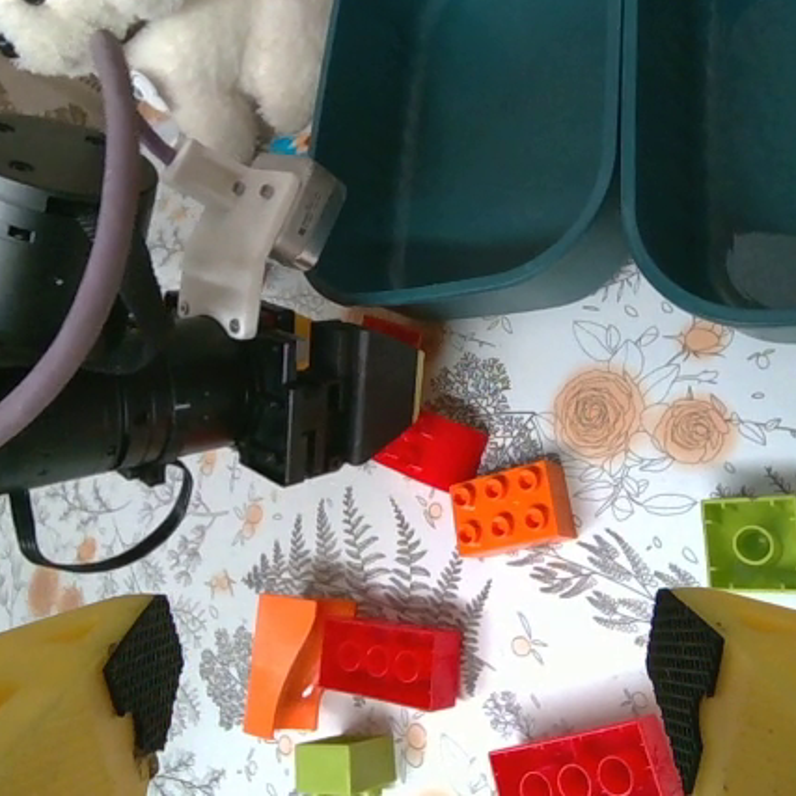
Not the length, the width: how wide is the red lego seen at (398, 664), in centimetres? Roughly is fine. Around 3 cm across.
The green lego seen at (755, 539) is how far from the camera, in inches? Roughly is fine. Maybe 10 in.
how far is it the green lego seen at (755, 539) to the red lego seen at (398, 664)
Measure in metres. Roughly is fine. Straight line: 0.16 m.
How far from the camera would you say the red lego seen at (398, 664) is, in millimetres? I'd estimate 314 mm.
